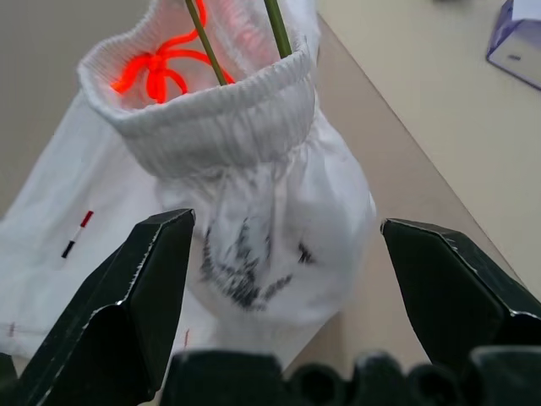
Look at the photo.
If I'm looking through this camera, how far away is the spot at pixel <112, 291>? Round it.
I'd estimate 6 cm.

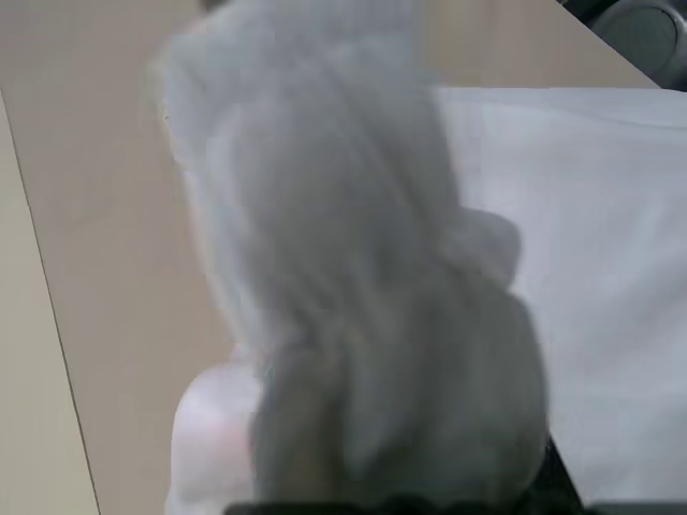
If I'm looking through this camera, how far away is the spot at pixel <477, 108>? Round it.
I'd estimate 21 cm.

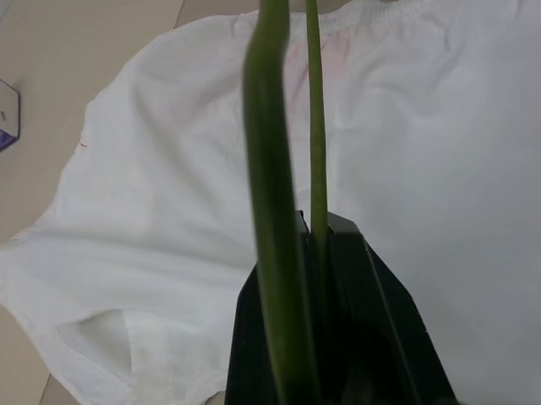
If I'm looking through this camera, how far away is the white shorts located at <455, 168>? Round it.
I'd estimate 20 cm.

